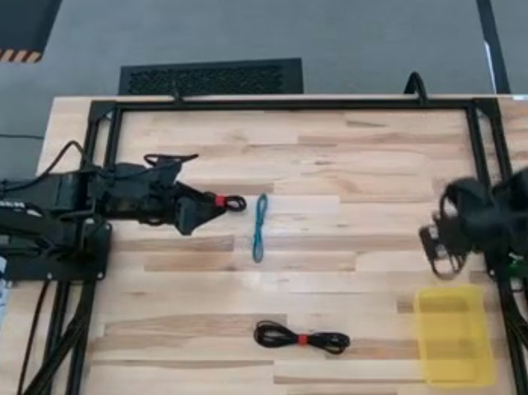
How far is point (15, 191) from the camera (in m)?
0.73
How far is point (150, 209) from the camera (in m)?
0.80
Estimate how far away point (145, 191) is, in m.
0.79
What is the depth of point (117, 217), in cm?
78.3
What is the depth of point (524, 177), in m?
0.62
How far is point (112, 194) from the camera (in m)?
0.71
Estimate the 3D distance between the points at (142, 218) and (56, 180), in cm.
14.4
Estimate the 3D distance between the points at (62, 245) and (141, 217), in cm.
20.5
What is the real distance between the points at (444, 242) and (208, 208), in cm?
39.0
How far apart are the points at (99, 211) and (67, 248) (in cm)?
18.8
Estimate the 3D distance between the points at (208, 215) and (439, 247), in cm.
38.3
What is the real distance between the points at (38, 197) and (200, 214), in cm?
25.0
